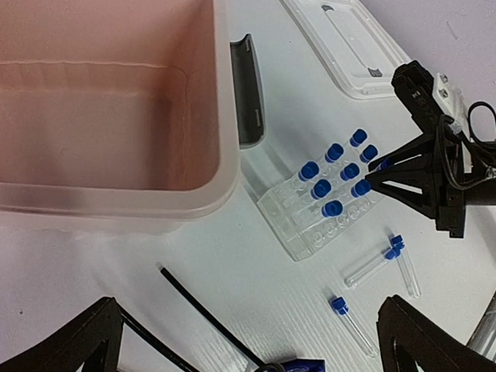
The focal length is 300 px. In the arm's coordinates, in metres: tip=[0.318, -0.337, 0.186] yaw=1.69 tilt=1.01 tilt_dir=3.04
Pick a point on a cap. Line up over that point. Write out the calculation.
Cap: pixel (351, 169)
Going straight down, the gripper lands at: (185, 319)
Offset right in the image: about 0.126 m
Offset up in the image: about 0.127 m
Image right, in the arm's axes = (cos(yaw), sin(yaw)) = (cos(1.69), sin(1.69)) = (-0.119, 0.993)
Image up, in the arm's axes = (-sin(yaw), cos(yaw)) = (-0.993, -0.119)
Move = offset right * image right + offset up * image up = 0.126 * (-0.119, 0.993) + 0.127 * (-0.993, -0.119) = (-0.141, 0.110) m
New position = tip + move = (0.318, -0.337) + (-0.141, 0.110) = (0.177, -0.227) m
Length of the move = sqrt((-0.141)^2 + 0.110^2) = 0.179 m
Lined up before moving (within 0.02 m)? 0.179 >= 0.02, so no
